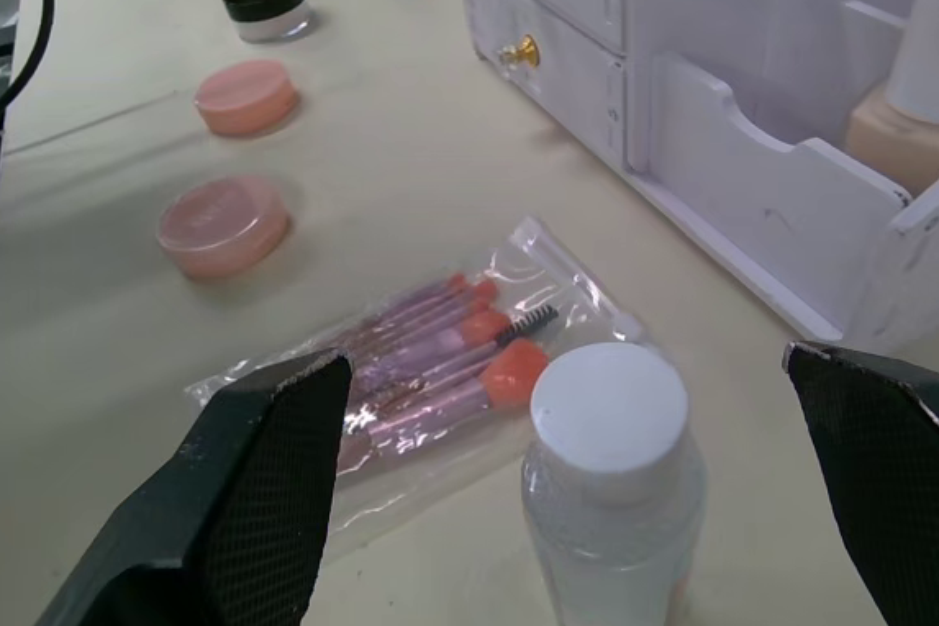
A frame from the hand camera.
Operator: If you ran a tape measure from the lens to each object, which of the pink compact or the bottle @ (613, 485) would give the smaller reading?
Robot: The bottle
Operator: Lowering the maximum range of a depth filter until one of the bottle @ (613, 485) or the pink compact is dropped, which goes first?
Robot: The pink compact
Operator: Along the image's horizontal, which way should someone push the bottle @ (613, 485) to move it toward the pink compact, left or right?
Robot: Left
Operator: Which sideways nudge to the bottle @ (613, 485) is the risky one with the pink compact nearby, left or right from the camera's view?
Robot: Left
